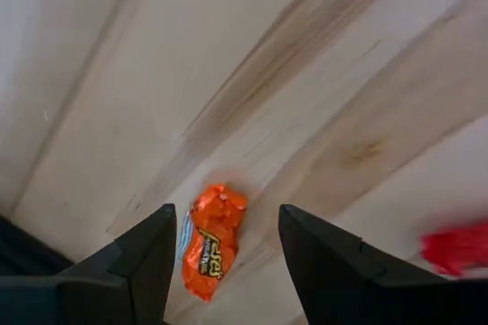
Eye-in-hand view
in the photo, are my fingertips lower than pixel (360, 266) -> No.
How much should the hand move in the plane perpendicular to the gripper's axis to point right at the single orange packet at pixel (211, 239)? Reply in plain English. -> The gripper is lined up with the single orange packet at pixel (211, 239) once it moves 6 millimeters to the left and 31 millimeters down.
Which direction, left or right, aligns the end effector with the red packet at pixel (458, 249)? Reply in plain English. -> Aligning the TCP with the red packet at pixel (458, 249) requires a shift to the right.
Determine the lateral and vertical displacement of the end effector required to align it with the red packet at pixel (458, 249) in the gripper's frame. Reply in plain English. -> The alignment correction needed for the red packet at pixel (458, 249) in the gripper's frame is 106 millimeters to the right and 25 millimeters down.
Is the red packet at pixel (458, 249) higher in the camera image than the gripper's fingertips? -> No.
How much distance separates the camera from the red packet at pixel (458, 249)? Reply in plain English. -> The camera sees the red packet at pixel (458, 249) at a depth of 131 millimeters.
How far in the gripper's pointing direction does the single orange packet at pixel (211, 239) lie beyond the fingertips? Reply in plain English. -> Looking down the gripper's axis, the fingertips are behind the single orange packet at pixel (211, 239) by 30 millimeters.
